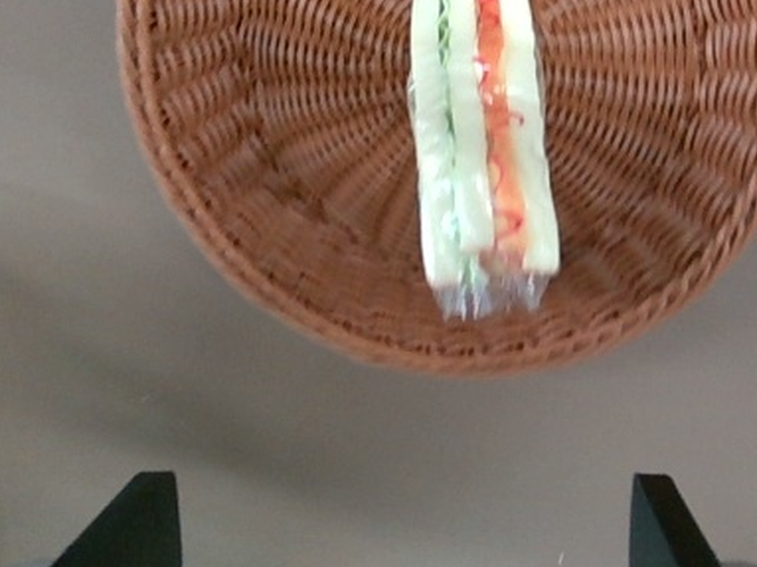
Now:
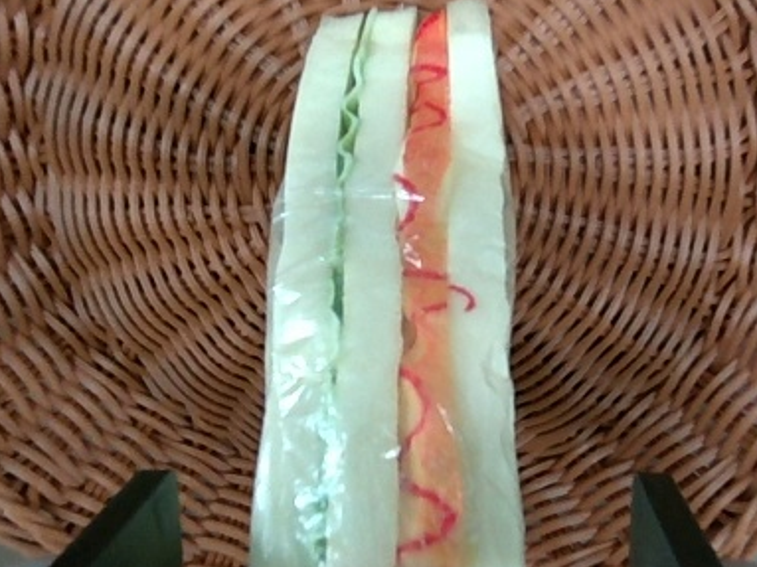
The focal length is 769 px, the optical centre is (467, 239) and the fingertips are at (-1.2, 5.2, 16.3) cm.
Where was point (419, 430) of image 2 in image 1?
[500, 184]
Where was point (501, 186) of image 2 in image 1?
[534, 57]
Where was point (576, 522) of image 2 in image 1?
[607, 276]
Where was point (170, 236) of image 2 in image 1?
[337, 117]
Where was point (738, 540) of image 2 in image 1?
[702, 266]
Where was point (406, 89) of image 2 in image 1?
[474, 8]
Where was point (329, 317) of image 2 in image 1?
[447, 134]
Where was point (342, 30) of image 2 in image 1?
out of view
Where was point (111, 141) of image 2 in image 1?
[296, 62]
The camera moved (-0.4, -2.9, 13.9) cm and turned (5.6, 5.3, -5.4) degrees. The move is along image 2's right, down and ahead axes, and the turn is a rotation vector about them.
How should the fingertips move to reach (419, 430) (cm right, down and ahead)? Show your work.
Same point in image 1: (500, 184)
Lens distortion: small
With the camera's turn undone = (500, 184) rotated by (-5.6, -5.3, 5.4) degrees = (430, 259)
Shift in y = 259 - 430 = -171 px
Pixels from centre = 259 - 239 = 20 px
Depth = (focal length * move down - pixels from centre * move ahead) / shift = (769 * (-2.9) - 20 * 13.9) / (-171) = (-2230.1 - 278) / (-171) = -2508.1 / (-171) = 14.7 cm
Right of the camera = (x - centre x) * depth / focal length = (419 - 467) * 14.7 / 769 = -0.9 cm
Down from the camera = (y - centre y) * depth / focal length = (430 - 239) * 14.7 / 769 = 3.7 cm
From the fingertips = (right, down, depth) - fingertips = (-0.9, 3.7, 14.7) - (-1.2, 5.2, 16.3) = (0.3, -1.5, -1.6) cm
Between the fingers? no
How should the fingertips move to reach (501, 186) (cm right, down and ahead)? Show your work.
Same point in image 1: (534, 57)
Lens distortion: small
With the camera's turn undone = (534, 57) rotated by (-5.6, -5.3, 5.4) degrees = (475, 139)
Shift in y = 139 - 186 = -47 px
Pixels from centre = 139 - 239 = -100 px
Depth = (focal length * move down - pixels from centre * move ahead) / shift = (769 * (-2.9) - (-100) * 13.9) / (-47) = (-2230.1 - (-1390)) / (-47) = -840.1 / (-47) = 17.9 cm
Right of the camera = (x - centre x) * depth / focal length = (501 - 467) * 17.9 / 769 = 0.8 cm
Down from the camera = (y - centre y) * depth / focal length = (186 - 239) * 17.9 / 769 = -1.2 cm
From the fingertips = (right, down, depth) - fingertips = (0.8, -1.2, 17.9) - (-1.2, 5.2, 16.3) = (2.0, -6.4, 1.6) cm
Between the fingers? no
